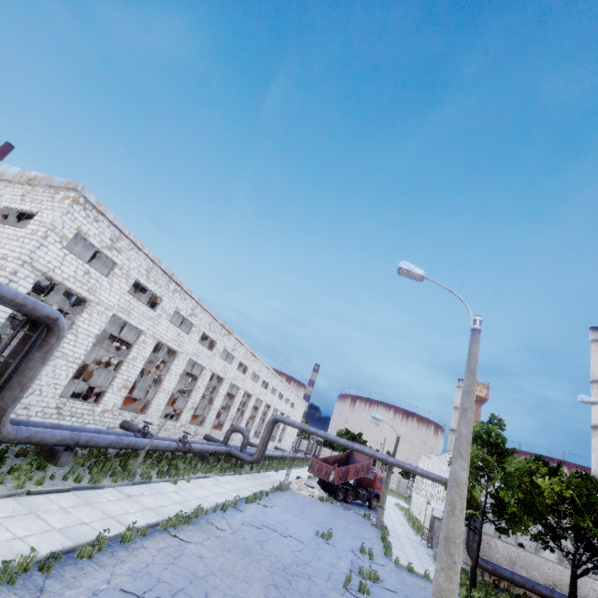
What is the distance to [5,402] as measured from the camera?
33.0 ft

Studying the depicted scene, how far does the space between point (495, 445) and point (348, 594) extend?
13.6 metres

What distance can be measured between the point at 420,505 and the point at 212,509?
35.2m

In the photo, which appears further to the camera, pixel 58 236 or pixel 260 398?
pixel 260 398

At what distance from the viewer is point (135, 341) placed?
20234mm

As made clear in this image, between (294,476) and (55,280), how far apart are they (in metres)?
31.9

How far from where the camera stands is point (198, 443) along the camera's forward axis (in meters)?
23.7

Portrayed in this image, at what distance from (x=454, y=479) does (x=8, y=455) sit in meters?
15.5

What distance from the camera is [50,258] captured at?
14.3m

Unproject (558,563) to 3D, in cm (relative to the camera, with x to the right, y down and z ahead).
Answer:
(1827, 1866, 2106)

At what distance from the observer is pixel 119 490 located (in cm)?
1220

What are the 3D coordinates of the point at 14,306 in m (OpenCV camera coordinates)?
(-9.25, 0.26, 9.72)

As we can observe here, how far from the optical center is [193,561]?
30.3ft

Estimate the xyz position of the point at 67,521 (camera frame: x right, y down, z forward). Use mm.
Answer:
(-6713, 6469, 8680)

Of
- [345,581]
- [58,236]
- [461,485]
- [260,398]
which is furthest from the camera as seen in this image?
[260,398]

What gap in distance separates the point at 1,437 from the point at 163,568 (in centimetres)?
715

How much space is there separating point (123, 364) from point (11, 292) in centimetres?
1127

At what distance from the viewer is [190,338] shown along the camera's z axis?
82.8 feet

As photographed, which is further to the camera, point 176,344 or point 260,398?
point 260,398

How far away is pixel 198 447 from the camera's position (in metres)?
21.9

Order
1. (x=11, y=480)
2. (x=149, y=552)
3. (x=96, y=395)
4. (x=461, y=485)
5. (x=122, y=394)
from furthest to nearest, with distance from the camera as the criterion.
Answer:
(x=96, y=395), (x=122, y=394), (x=11, y=480), (x=149, y=552), (x=461, y=485)

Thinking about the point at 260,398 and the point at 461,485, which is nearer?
the point at 461,485

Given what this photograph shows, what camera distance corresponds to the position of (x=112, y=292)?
17688mm
